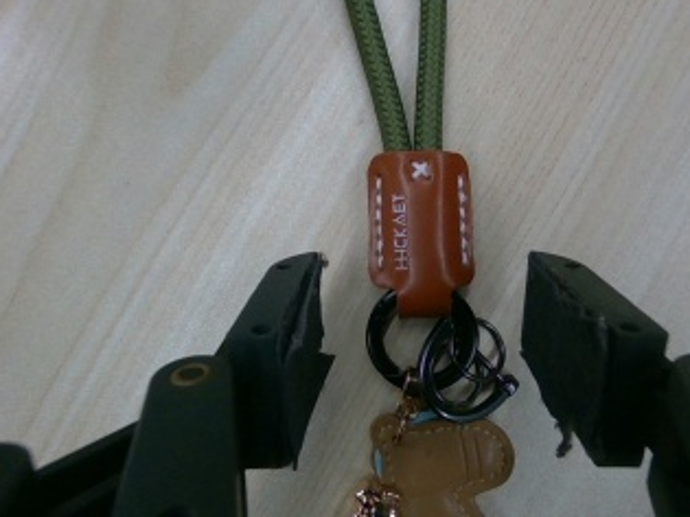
Prompt: Is the tan leather charm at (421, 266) too wide for a 10 mm grip?
Response: Yes.

Prompt: Could you work out how the tan leather tag at (452, 461) must move to reach the tan leather charm at (421, 266), in terms of the camera's left/right, up/down and forward/back? Report lengths in millimetres.
Response: 8 left, 47 up, 5 back

